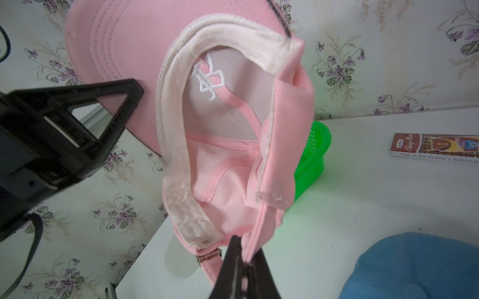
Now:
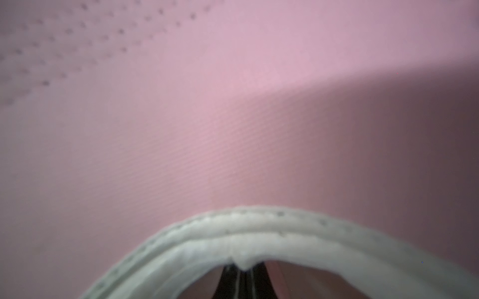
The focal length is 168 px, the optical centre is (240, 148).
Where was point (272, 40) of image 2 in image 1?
out of view
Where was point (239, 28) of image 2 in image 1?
out of view
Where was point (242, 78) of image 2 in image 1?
out of view
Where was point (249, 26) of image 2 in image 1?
out of view
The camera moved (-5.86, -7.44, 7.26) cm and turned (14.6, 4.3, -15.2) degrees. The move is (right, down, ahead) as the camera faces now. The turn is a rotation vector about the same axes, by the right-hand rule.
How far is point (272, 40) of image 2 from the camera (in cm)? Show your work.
Same point in image 1: out of view, so can't triangulate
Depth ≈ 4.5 cm
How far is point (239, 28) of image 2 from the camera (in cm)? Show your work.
Same point in image 1: out of view, so can't triangulate
Depth ≈ 4.6 cm
